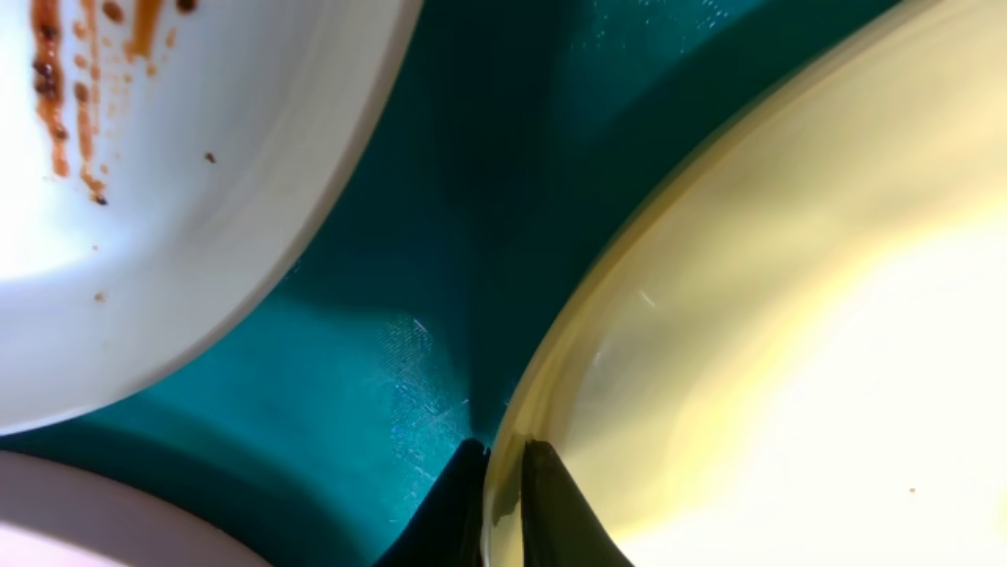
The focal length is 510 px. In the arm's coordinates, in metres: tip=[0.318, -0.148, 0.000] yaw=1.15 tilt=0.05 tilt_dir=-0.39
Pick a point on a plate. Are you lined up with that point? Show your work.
Plate: at (785, 315)
Going straight down, the gripper lands at: (500, 462)
Error right in the image ≈ 0.048 m
Error up in the image ≈ 0.030 m
Image right, in the arm's axes = (cos(yaw), sin(yaw)) = (cos(1.15), sin(1.15)) = (0.408, 0.913)
Image up, in the arm's axes = (-sin(yaw), cos(yaw)) = (-0.913, 0.408)
Move = error right · image right + error up · image up = 0.048 · (0.408, 0.913) + 0.030 · (-0.913, 0.408) = (-0.008, 0.056) m
Target = tip + move = (0.318, -0.148) + (-0.008, 0.056) = (0.310, -0.092) m
Length of the move = √((-0.008)² + 0.056²) = 0.057 m
Lined up (within 0.02 m)? 0.057 ≥ 0.02, so no
